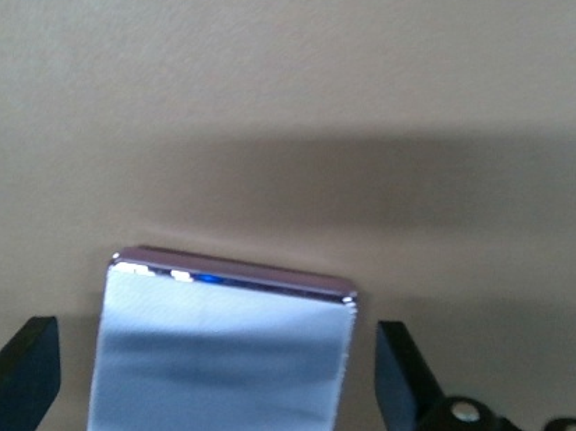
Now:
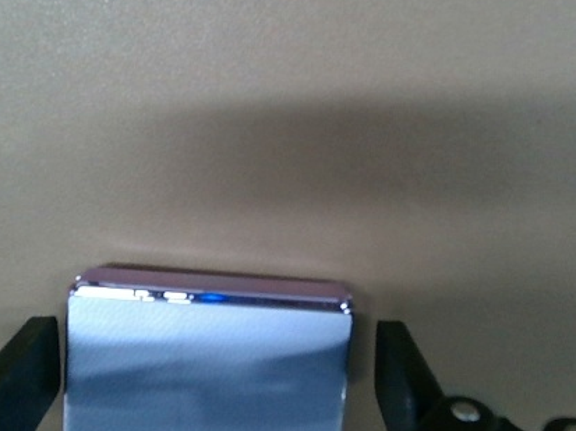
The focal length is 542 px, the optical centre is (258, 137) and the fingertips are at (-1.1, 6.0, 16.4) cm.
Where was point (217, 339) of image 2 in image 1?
[234, 320]
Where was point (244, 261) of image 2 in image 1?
[262, 256]
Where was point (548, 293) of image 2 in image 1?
[536, 306]
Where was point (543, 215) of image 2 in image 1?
[534, 239]
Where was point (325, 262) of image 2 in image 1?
[333, 264]
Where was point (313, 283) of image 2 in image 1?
[321, 278]
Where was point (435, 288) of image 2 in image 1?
[431, 293]
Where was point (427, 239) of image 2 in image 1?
[427, 251]
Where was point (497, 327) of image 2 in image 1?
[486, 332]
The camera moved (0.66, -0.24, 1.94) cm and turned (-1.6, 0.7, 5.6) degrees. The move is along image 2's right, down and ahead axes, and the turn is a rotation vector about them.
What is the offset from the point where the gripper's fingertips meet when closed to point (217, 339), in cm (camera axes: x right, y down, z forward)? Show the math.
Match in image 1: (234, 320)
Lens distortion: small
With the camera's turn undone = (234, 320) rotated by (1.6, -0.7, -5.6) degrees = (245, 305)
Parallax in y = 305 - 339 = -34 px
Pixels from centre = 305 - 137 = 168 px
Depth = (focal length * move down - pixels from centre * move ahead) / parallax = (542 * (-0.24) - 168 * 1.94) / (-34) = (-130.08 - 325.92) / (-34) = -456 / (-34) = 13.4 cm
Right of the camera = (x - centre x) * depth / focal length = (217 - 258) * 13.4 / 542 = -1.0 cm
Down from the camera = (y - centre y) * depth / focal length = (339 - 137) * 13.4 / 542 = 5.0 cm
Offset = (right, down, depth) - fingertips = (-1.0, 5.0, 13.4) - (-1.1, 6.0, 16.4) = (0.1, -1.0, -3.0) cm
Would the fingertips close on that exact spot? maybe
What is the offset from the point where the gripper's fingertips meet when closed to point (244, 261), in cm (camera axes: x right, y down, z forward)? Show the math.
Match in image 1: (262, 256)
Lens distortion: small
With the camera's turn undone = (262, 256) rotated by (1.6, -0.7, -5.6) degrees = (266, 240)
Parallax in x = 266 - 244 = 22 px
Pixels from centre = 266 - 258 = 8 px
Depth = (focal length * move right - pixels from centre * move ahead) / parallax = (542 * 0.66 - 8 * 1.94) / 22 = (357.72 - 15.52) / 22 = 342.2 / 22 = 15.6 cm
Right of the camera = (x - centre x) * depth / focal length = (244 - 258) * 15.6 / 542 = -0.4 cm
Down from the camera = (y - centre y) * depth / focal length = (261 - 137) * 15.6 / 542 = 3.6 cm
Offset = (right, down, depth) - fingertips = (-0.4, 3.6, 15.6) - (-1.1, 6.0, 16.4) = (0.7, -2.4, -0.8) cm
Would the fingertips close on that exact spot? no
